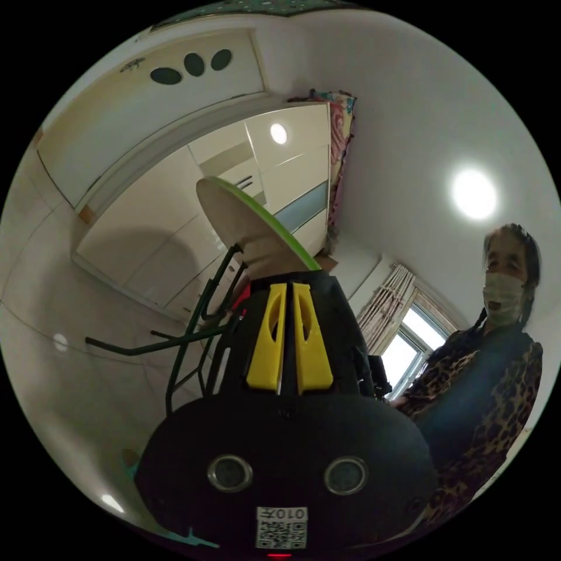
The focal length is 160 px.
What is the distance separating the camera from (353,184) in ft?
6.37

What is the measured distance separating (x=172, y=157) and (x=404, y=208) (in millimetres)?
2424

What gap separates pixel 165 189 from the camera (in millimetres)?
667

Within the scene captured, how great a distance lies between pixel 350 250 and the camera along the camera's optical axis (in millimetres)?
2942

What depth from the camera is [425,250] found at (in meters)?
1.82

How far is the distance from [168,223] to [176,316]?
927 mm

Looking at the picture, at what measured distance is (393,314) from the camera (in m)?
2.12

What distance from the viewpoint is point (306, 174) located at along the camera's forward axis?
4.448ft

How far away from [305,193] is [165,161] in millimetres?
1343

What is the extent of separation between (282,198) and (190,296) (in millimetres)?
1222

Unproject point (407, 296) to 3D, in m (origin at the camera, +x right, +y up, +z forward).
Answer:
(2.051, -0.164, 2.217)

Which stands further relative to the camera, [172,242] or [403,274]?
[403,274]

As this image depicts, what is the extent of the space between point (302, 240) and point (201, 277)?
1403 mm

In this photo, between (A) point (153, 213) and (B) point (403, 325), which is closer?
(A) point (153, 213)

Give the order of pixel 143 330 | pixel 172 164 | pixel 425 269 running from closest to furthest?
pixel 172 164
pixel 143 330
pixel 425 269

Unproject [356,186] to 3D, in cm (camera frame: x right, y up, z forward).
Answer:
(105.7, 140.2, 192.7)

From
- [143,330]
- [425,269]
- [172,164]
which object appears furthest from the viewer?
[425,269]

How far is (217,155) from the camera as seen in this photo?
0.74m

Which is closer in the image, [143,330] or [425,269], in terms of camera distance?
[143,330]

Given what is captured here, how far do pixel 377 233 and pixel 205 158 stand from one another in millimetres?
2612

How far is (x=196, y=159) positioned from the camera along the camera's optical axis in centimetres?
67.5

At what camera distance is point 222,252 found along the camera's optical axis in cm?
130.8

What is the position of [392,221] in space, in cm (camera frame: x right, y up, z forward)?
(159.6, 93.1, 194.8)
